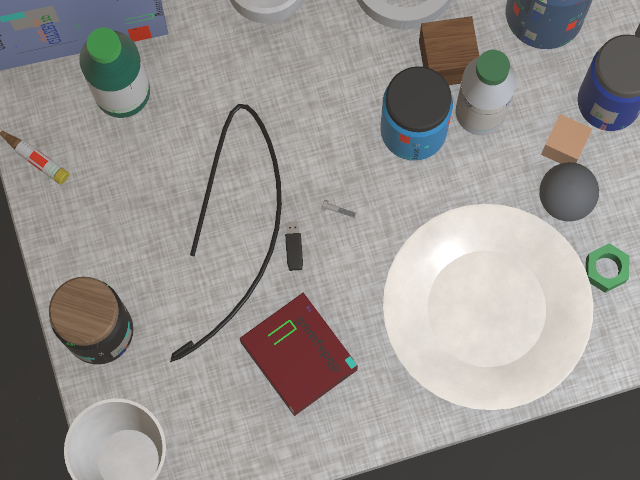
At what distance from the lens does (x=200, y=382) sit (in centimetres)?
156.2

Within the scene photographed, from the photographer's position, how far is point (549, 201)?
155.7 cm

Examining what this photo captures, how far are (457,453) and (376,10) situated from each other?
0.798 metres

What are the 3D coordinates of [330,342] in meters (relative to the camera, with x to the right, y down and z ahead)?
(0.010, 0.096, 1.540)

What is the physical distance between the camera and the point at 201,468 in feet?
5.064

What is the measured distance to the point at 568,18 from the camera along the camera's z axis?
1553 mm

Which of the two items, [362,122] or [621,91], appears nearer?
[621,91]

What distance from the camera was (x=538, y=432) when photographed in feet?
7.296

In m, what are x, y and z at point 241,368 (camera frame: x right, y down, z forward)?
(-0.075, 0.122, 1.565)

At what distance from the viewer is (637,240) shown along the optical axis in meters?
1.590

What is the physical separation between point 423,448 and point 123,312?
1.014 ft

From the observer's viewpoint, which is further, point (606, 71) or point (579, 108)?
point (579, 108)

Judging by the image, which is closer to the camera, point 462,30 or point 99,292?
point 99,292

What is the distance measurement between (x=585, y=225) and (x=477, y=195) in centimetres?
10.8

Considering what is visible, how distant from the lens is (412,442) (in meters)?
1.547

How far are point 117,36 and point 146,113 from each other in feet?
0.459

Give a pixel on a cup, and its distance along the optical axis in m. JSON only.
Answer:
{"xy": [115, 443], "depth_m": 1.546}

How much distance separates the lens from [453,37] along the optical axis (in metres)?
1.587
